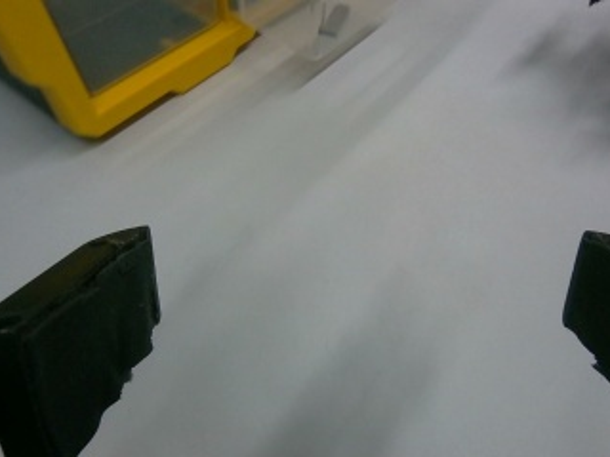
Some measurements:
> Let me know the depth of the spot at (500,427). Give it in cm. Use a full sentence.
Measured from the camera, the spot at (500,427) is 18.3 centimeters away.
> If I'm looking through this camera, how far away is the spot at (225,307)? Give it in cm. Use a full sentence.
The z-distance from the camera to the spot at (225,307) is 20.9 centimeters.
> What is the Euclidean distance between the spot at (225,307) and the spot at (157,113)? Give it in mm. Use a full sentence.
The spot at (225,307) and the spot at (157,113) sit about 151 millimeters from each other.
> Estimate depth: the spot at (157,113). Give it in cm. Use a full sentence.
Relative to the camera, the spot at (157,113) sits at a depth of 28.2 centimeters.
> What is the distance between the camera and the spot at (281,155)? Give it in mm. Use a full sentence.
In this image, the depth of the spot at (281,155) is roughly 266 millimeters.
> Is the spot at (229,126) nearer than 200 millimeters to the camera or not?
No.
